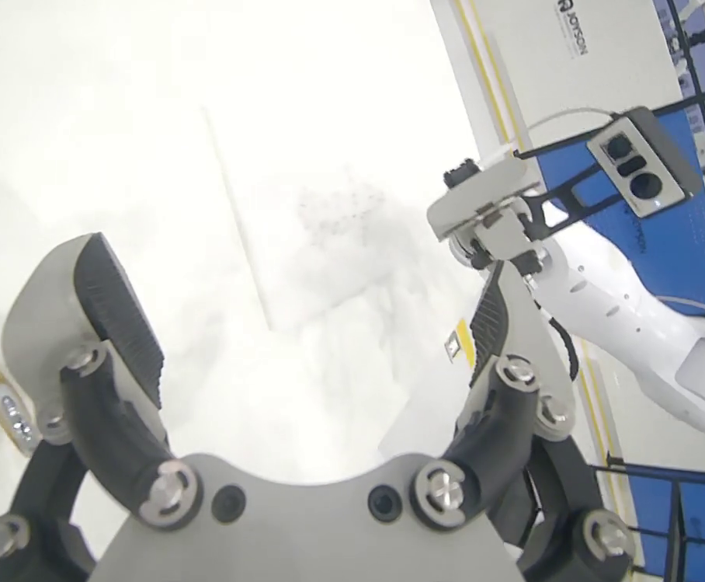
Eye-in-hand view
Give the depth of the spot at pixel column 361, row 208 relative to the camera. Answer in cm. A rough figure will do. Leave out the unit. 42
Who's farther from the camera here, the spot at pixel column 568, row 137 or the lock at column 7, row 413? spot at pixel column 568, row 137
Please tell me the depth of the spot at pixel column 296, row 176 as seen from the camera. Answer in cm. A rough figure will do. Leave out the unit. 34
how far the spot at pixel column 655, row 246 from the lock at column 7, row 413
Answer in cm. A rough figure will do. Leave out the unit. 351
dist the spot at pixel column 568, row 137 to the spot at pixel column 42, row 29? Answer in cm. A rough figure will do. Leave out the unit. 324
